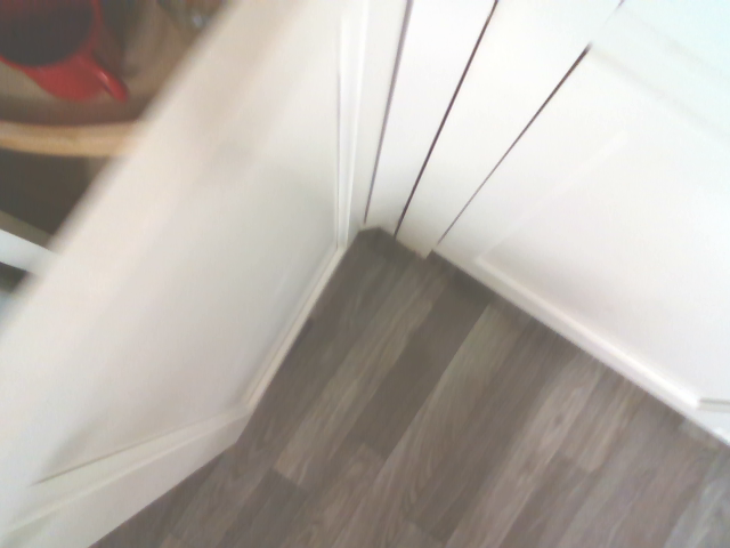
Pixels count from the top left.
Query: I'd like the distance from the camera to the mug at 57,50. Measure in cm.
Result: 57.5
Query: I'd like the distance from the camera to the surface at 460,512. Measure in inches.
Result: 39.4
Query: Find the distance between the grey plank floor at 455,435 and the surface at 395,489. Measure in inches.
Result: 4.6
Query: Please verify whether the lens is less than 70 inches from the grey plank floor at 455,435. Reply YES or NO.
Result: YES.
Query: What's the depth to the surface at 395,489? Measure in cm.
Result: 100.0
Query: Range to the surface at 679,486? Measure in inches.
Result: 40.2
